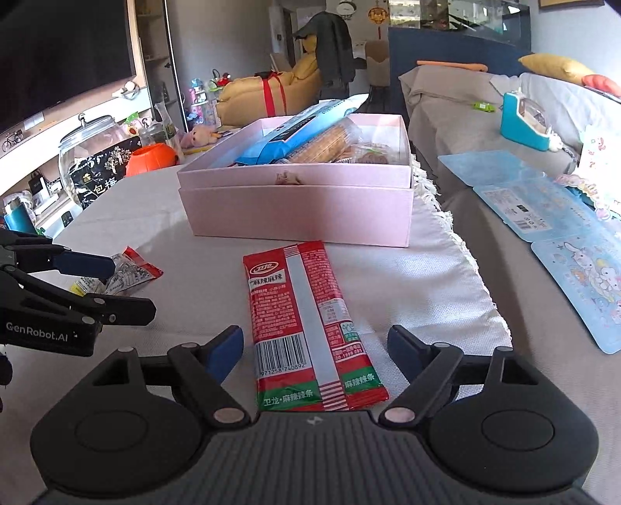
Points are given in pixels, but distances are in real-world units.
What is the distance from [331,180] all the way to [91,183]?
0.778 meters

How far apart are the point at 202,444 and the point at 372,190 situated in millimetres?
181

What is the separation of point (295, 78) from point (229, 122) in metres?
0.520

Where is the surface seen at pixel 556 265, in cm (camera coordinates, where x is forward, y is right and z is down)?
(28.4, 32.2, 0.4)

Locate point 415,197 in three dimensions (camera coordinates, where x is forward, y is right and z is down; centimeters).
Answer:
(27.5, 10.2, -6.5)

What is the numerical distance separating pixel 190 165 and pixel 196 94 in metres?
3.371

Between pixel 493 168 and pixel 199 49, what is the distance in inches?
139.56

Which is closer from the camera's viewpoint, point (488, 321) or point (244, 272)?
point (488, 321)

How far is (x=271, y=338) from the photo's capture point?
0.510ft

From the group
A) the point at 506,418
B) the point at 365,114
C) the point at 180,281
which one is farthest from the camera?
the point at 365,114

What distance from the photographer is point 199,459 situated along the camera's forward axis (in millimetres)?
41

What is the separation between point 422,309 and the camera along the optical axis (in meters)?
0.168

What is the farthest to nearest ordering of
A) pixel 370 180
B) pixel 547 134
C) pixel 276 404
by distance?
pixel 547 134 > pixel 370 180 > pixel 276 404

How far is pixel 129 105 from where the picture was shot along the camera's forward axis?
1716 millimetres

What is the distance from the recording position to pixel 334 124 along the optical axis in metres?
0.296

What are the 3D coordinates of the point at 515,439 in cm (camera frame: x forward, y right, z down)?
(4.0, 4.1, 3.6)

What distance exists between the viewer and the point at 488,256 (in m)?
0.394

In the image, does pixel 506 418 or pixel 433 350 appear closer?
pixel 506 418

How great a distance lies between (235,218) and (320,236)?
0.236ft

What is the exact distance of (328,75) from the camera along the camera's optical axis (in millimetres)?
1548

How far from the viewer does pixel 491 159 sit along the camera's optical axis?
0.588 m

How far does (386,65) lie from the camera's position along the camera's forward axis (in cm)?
227.2
